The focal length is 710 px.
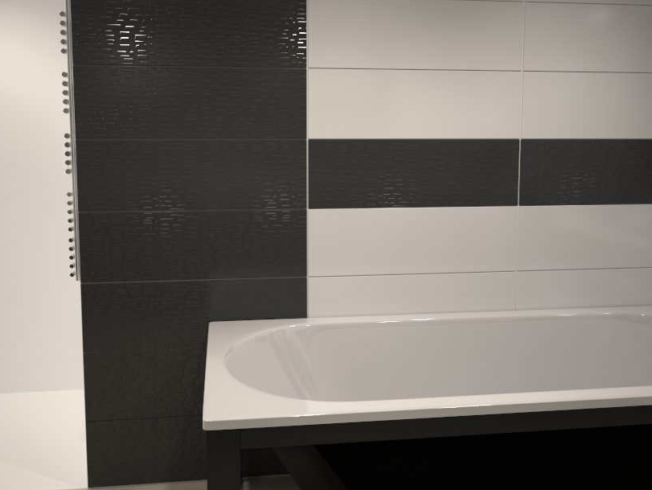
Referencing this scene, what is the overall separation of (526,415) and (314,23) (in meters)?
1.65

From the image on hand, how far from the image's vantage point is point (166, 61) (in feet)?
8.88

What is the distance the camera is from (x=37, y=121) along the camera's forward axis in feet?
12.5

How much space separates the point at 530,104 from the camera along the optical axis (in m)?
2.94

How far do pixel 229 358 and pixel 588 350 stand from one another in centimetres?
154

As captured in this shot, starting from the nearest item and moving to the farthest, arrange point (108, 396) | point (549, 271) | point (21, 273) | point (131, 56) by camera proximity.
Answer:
point (131, 56), point (108, 396), point (549, 271), point (21, 273)

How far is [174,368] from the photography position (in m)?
2.90

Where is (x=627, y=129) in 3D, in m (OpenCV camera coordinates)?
(1.29, -0.49, 3.02)

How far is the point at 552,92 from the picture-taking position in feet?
9.67

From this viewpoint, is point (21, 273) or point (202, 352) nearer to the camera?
point (202, 352)

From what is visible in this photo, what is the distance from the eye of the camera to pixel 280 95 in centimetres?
279

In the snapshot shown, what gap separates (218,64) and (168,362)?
3.94 feet

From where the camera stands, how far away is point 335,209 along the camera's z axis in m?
2.89

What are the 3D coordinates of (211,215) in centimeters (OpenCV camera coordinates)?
(-46, -12, 282)

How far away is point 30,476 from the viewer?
305 cm

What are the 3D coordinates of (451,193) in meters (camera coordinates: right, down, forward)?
(0.52, -0.21, 2.95)

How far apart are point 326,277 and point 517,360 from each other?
0.87 meters

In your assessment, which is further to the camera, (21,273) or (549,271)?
(21,273)

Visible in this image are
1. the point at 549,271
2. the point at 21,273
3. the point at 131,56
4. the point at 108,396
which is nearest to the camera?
the point at 131,56

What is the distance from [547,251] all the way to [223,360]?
58.6 inches

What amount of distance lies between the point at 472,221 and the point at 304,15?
1.09 metres

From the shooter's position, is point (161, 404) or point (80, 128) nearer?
point (80, 128)

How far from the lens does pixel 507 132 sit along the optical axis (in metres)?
2.95
